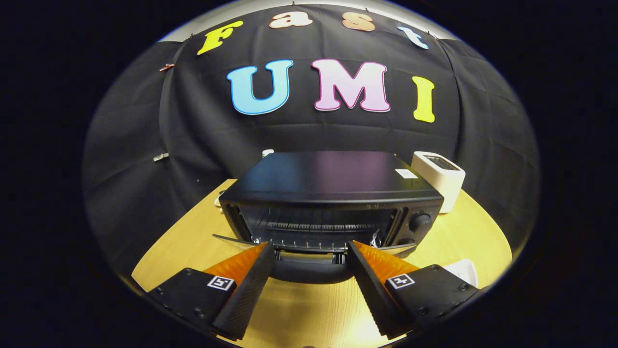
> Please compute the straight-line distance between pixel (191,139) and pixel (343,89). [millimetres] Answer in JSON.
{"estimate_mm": 869}
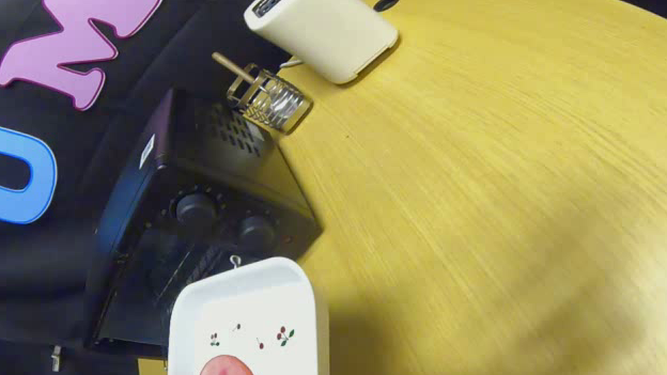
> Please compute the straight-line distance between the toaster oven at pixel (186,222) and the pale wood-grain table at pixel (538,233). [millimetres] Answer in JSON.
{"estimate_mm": 286}
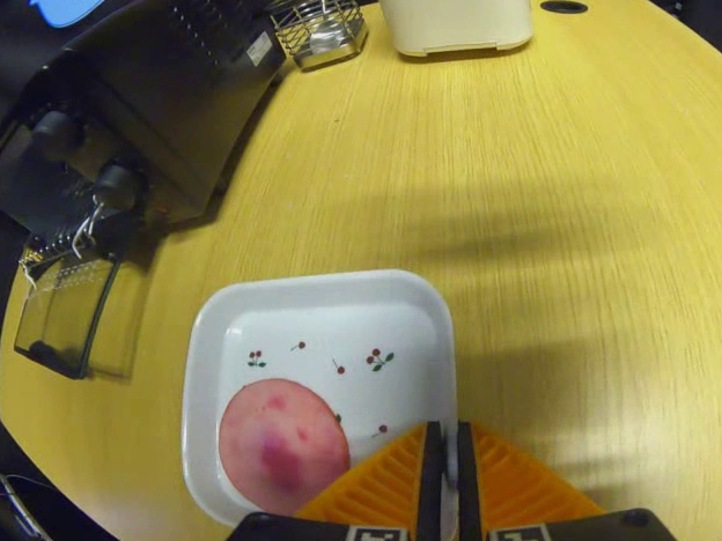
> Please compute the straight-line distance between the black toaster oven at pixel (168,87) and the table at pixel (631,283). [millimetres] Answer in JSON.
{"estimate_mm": 318}
